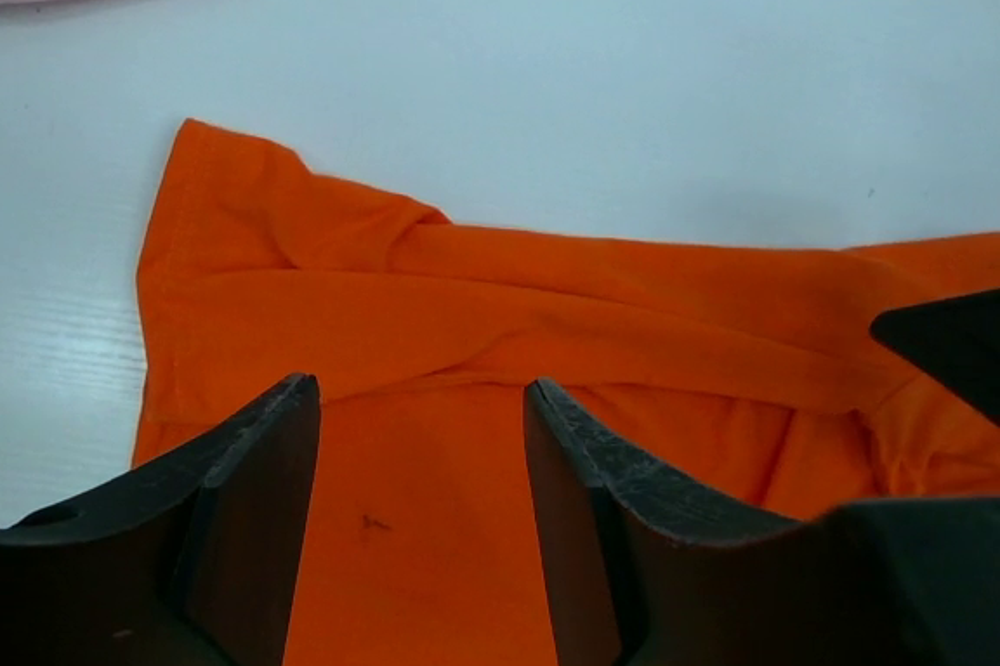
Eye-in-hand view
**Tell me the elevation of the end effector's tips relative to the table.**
0.170 m

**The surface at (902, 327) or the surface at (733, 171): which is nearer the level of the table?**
the surface at (733, 171)

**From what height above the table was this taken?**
0.317 m

